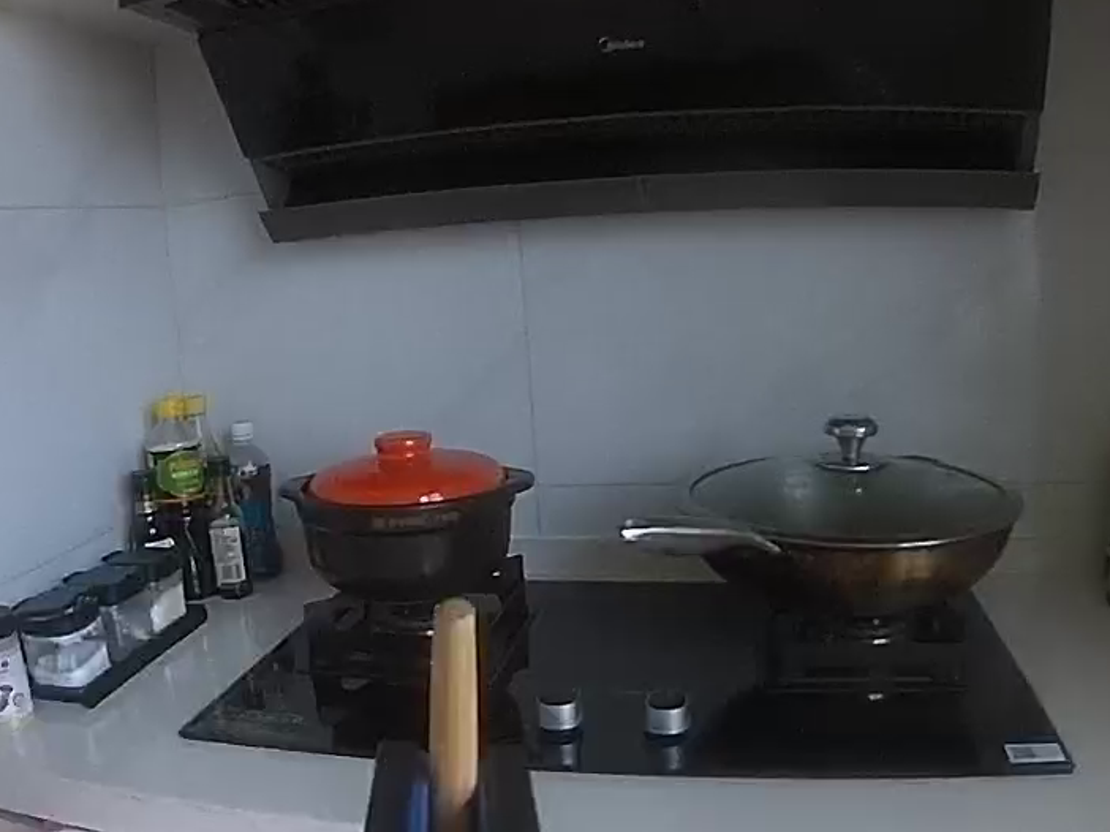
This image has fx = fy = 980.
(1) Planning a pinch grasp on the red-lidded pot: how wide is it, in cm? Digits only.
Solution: 22.0
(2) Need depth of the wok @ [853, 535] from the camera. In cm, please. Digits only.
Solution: 71.3
